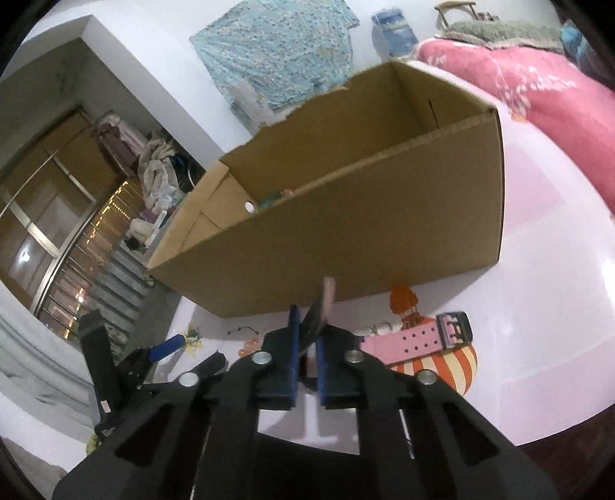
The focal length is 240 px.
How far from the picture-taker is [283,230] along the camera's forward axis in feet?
0.418

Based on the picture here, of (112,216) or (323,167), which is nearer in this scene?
(323,167)

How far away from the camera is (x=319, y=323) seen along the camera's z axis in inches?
3.84

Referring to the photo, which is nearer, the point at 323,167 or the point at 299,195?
the point at 299,195

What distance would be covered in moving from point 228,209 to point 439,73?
521 mm

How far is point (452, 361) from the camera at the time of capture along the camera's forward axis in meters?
0.115

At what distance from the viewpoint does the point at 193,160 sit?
1.862 meters

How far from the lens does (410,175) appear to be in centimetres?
9.0

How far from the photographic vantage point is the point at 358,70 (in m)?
1.454

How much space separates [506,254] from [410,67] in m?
0.175

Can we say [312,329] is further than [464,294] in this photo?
No

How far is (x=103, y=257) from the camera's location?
1766 mm

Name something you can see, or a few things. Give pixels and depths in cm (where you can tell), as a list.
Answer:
- pink strap (415, 339): 13.3 cm
- pink floral blanket (538, 77)
- cardboard box (346, 238): 12.8 cm
- black strap (317, 312): 9.9 cm
- pale pink table (538, 308)

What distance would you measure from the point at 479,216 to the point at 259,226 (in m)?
0.121

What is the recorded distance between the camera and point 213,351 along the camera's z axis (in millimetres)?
250

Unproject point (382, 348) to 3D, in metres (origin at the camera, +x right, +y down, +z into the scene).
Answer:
(0.051, 0.062, 0.141)

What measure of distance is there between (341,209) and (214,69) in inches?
89.70

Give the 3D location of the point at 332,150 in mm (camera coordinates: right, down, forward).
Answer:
(37, -142, 301)
